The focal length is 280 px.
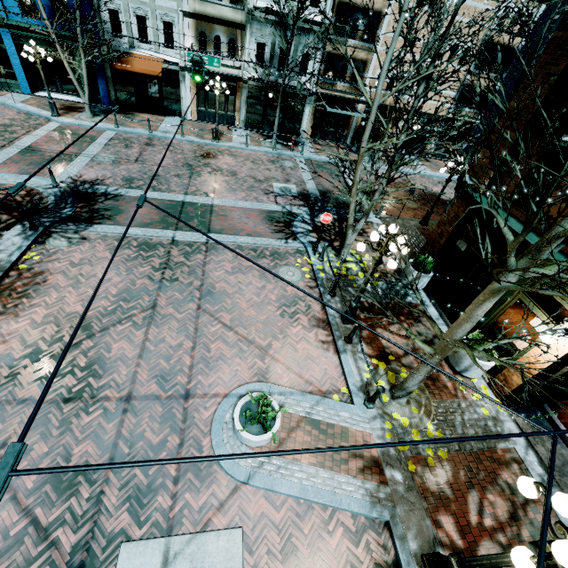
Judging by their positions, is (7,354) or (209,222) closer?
(7,354)

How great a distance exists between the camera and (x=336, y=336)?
885cm

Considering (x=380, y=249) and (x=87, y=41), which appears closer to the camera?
(x=380, y=249)

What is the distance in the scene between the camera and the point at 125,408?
6438mm

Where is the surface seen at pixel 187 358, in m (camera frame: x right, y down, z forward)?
(-2.57, 2.00, 7.59)

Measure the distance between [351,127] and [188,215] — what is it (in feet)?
60.0

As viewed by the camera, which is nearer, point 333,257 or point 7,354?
point 7,354

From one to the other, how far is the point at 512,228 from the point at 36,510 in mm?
12217

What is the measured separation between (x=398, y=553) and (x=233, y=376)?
4.84 m

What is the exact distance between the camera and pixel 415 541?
216 inches

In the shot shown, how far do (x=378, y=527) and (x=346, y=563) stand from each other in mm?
909

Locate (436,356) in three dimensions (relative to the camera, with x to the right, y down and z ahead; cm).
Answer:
(331, 157, 618)

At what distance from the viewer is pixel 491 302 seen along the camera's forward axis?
493cm

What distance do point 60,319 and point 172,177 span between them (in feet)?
31.9

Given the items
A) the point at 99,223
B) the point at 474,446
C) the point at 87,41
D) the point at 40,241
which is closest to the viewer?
the point at 474,446

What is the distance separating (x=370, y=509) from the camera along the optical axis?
573 centimetres

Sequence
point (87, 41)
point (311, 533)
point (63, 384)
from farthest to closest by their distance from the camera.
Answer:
point (87, 41) → point (63, 384) → point (311, 533)

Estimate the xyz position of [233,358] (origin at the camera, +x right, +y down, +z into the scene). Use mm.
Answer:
(-1383, 2068, 7832)

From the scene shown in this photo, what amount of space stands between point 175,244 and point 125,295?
9.87ft

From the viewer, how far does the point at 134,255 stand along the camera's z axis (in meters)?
10.1

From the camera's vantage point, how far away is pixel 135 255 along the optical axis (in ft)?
33.3

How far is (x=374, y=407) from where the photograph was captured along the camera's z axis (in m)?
7.35

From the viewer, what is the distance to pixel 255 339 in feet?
27.6
